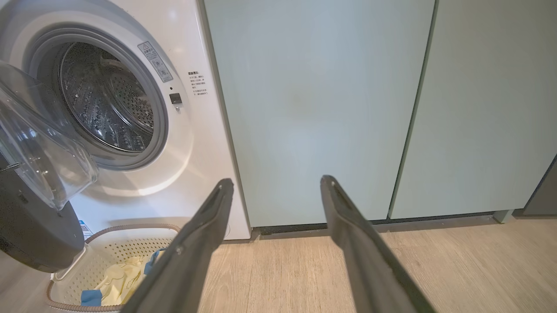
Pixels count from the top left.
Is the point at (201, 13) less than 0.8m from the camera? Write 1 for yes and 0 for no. 1
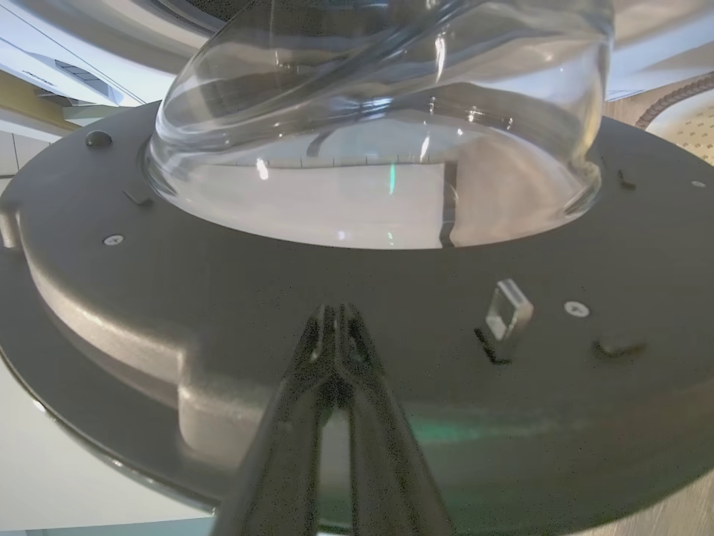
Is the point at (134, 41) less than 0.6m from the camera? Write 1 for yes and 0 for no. 1
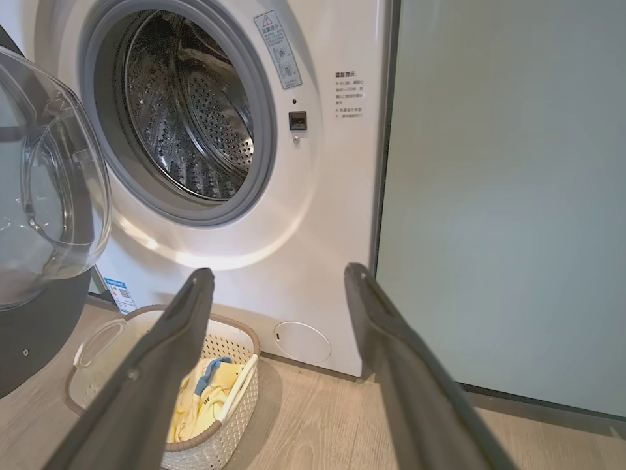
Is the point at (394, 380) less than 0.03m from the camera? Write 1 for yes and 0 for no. 0
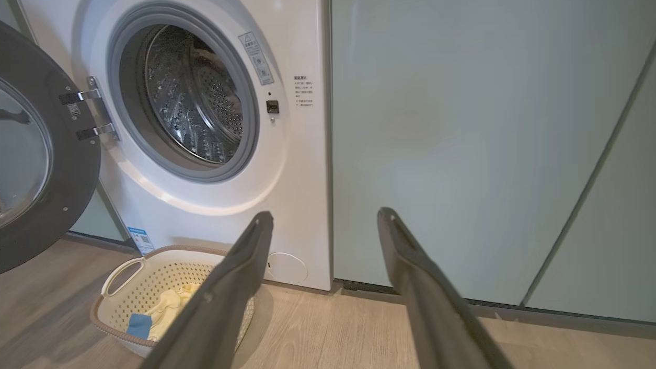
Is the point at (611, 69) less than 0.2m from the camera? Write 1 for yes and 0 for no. 0
